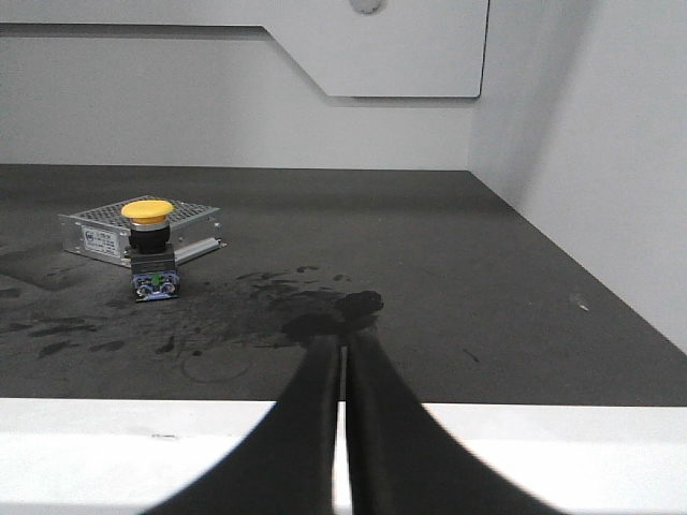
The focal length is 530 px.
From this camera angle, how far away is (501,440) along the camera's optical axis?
0.813 ft

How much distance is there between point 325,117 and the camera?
0.96m

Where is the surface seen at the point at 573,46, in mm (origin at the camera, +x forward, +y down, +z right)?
(551, -199, 235)

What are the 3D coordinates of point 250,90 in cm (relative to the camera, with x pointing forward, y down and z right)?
(94.3, -26.5, -16.5)

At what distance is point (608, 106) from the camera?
1.568 ft

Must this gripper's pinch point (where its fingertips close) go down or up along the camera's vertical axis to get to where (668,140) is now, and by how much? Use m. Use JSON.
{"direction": "up", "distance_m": 0.103}

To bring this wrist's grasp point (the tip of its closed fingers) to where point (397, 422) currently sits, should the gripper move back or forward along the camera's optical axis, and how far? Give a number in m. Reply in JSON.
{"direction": "back", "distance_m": 0.039}

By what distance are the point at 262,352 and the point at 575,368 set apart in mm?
205

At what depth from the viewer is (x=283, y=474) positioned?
67 millimetres

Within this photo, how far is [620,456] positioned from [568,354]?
0.13m

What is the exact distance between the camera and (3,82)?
0.94 m

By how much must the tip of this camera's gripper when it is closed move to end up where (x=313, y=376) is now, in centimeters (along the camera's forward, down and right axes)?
(-2.5, -0.6, -0.5)

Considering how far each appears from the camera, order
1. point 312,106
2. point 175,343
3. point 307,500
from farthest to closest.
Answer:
point 312,106 → point 175,343 → point 307,500

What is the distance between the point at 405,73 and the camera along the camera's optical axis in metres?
0.91

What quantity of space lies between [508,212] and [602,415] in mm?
462

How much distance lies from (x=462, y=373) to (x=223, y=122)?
0.75 meters

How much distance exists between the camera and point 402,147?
38.58 inches

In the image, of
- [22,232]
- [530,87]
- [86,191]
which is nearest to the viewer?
[22,232]

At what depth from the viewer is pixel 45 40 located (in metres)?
0.91

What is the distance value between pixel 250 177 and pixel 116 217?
391 mm

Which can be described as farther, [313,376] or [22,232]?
[22,232]

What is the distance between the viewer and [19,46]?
3.008ft

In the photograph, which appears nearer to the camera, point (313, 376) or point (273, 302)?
point (313, 376)

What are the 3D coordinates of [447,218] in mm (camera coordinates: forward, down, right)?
(674, -28, 130)

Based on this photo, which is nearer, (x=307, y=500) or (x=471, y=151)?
(x=307, y=500)

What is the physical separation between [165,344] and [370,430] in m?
0.32

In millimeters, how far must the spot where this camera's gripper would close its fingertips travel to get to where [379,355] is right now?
18
